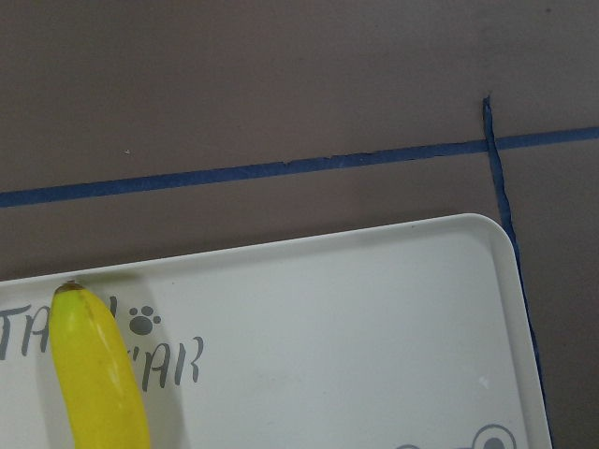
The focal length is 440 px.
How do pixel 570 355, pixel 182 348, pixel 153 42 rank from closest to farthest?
1. pixel 182 348
2. pixel 153 42
3. pixel 570 355

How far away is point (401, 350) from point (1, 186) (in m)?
0.294

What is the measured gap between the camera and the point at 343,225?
1.046 feet

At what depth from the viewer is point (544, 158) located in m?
0.352

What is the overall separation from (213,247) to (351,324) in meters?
0.111

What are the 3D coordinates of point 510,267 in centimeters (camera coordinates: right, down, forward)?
(15.9, 3.1, 32.9)

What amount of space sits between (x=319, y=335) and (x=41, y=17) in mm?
295

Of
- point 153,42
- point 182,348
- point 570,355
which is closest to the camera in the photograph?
point 182,348

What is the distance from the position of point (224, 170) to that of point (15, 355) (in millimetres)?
179

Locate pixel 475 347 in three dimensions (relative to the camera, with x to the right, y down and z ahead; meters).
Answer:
(0.130, 0.089, 0.322)

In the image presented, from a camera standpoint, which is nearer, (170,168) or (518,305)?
(170,168)

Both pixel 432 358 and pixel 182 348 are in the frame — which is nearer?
pixel 182 348

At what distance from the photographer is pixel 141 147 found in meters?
0.302

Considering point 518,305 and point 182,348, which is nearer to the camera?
point 182,348

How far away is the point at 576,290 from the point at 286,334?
0.763ft

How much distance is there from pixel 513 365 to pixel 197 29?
13.43 inches

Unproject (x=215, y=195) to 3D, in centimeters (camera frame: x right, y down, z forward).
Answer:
(-5.9, -2.3, 30.7)

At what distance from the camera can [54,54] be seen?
300 mm

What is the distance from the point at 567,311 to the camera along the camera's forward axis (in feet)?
1.116

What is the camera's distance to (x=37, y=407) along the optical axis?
274 millimetres

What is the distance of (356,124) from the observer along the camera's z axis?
1.080 ft

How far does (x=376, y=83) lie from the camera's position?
0.336m

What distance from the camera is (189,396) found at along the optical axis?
0.288 meters
